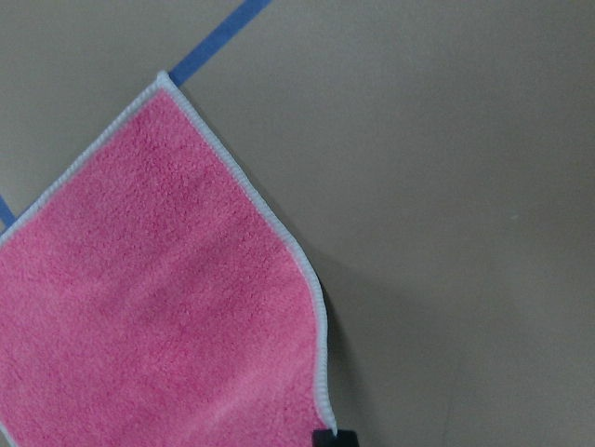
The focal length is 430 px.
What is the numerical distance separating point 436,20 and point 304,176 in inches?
3.92

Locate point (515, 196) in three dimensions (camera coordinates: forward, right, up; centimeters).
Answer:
(20.7, 10.5, 1.3)

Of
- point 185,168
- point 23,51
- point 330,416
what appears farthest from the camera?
point 23,51

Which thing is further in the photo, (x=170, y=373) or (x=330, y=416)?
(x=170, y=373)

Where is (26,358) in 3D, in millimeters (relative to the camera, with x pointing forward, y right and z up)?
(284, -180, -91)

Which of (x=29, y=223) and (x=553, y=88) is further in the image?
(x=29, y=223)

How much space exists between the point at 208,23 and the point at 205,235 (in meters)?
0.12

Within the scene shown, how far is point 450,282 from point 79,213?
0.22 meters

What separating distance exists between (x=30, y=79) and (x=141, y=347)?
0.587ft

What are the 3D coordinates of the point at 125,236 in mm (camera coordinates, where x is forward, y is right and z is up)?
(257, -103, -8)

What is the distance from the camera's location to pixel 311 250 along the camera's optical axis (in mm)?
233

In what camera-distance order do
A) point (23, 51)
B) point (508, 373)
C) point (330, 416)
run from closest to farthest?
point (330, 416) < point (508, 373) < point (23, 51)

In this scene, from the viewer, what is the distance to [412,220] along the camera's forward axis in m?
0.22

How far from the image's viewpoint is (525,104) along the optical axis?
20.3cm

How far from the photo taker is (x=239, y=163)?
0.781 ft

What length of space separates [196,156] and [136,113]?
0.152 feet

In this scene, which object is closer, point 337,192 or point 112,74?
point 337,192

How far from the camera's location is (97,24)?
0.821ft

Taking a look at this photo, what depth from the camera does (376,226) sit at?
0.22 meters

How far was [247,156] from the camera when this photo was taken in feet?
0.78

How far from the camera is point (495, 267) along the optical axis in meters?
0.21

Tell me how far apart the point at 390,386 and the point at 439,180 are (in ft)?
0.37

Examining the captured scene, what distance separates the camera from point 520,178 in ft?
0.68
